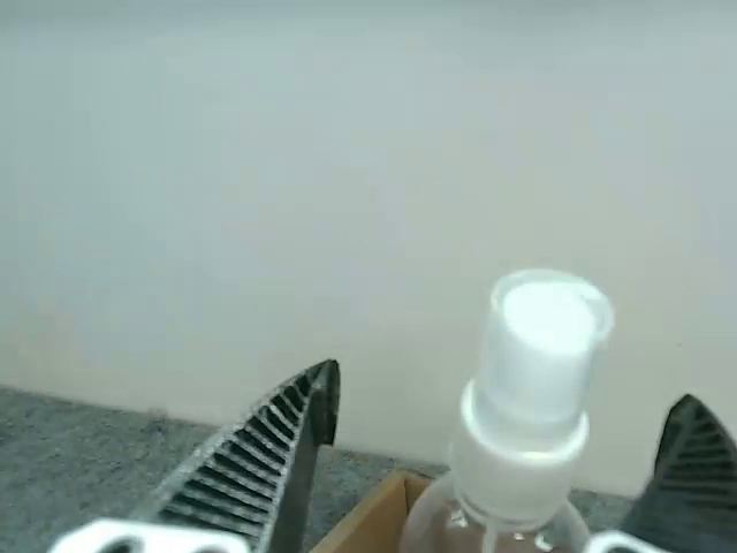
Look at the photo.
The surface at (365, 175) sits 22 centimetres from the camera.
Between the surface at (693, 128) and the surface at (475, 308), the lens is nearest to the surface at (693, 128).
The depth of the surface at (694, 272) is 20 centimetres.
